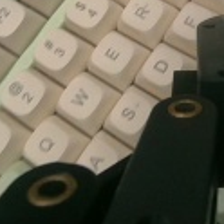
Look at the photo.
Q1. How far is pixel column 156, row 203 away from pixel column 82, row 83?
A. 181 mm
B. 735 mm
C. 90 mm
D. 365 mm
A1. C.

Q2. How far is pixel column 80, row 20 to pixel column 17, row 40?
A. 16 mm
B. 74 mm
C. 44 mm
D. 27 mm
A2. D.

Q3. How far is pixel column 111, row 98 from where the picture was taken?
A. 140 mm
B. 291 mm
C. 604 mm
A3. A.

Q4. Checking: how far is pixel column 111, row 98 from pixel column 188, row 24?
A. 37 mm
B. 20 mm
A4. A.

Q5. What's the depth to pixel column 188, row 24?
A. 133 mm
B. 265 mm
C. 529 mm
D. 1057 mm
A5. A.

Q6. what depth is pixel column 156, row 203 at
A. 57 mm
B. 93 mm
C. 153 mm
A6. A.

Q7. How far away does pixel column 17, row 40 sit from the point where this was shot?
A. 586 mm
B. 305 mm
C. 83 mm
D. 159 mm
A7. D.

